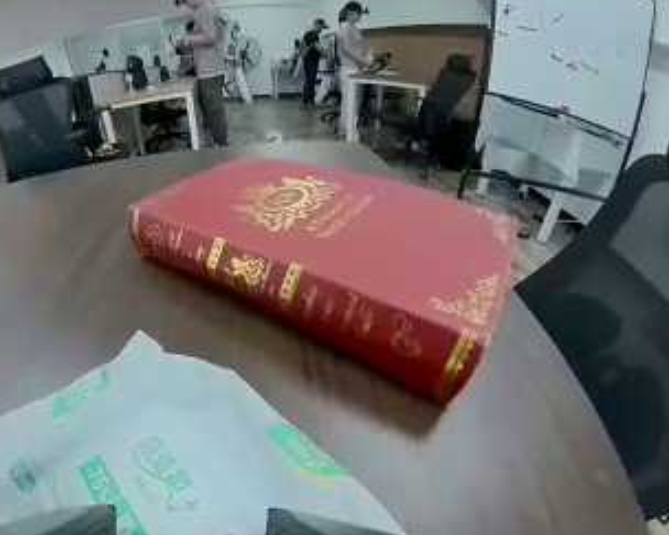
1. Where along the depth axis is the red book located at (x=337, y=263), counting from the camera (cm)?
20.9 cm
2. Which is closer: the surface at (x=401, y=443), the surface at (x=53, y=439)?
the surface at (x=53, y=439)
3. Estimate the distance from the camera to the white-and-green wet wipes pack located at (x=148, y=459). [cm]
9.4 cm
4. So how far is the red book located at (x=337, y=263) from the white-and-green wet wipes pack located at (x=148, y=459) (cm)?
15.1 cm
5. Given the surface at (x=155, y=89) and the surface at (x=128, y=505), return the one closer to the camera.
the surface at (x=128, y=505)
